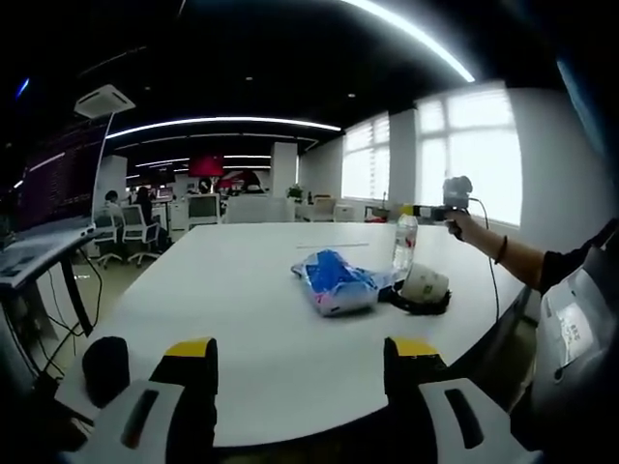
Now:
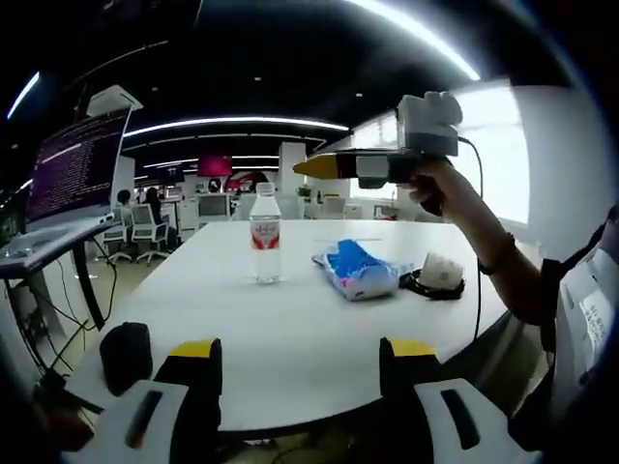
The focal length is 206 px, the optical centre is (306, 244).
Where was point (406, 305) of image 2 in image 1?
[385, 321]
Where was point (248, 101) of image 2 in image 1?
[240, 101]
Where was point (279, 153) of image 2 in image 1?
[271, 152]
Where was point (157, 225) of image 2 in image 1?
[147, 226]
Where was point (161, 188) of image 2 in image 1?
[152, 187]
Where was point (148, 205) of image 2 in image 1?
[138, 206]
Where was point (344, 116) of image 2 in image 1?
[337, 117]
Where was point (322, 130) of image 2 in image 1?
[314, 130]
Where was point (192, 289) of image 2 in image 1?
[173, 300]
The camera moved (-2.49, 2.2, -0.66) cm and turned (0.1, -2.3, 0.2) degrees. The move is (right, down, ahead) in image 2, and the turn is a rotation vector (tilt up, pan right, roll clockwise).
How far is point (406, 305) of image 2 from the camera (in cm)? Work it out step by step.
Match in image 1: (385, 321)
Lens distortion: too large to triangulate
Depth ≈ 28.6 cm
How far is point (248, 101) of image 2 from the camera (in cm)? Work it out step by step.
Match in image 1: (240, 101)
Lens distortion: too large to triangulate
Depth ≈ 306.2 cm
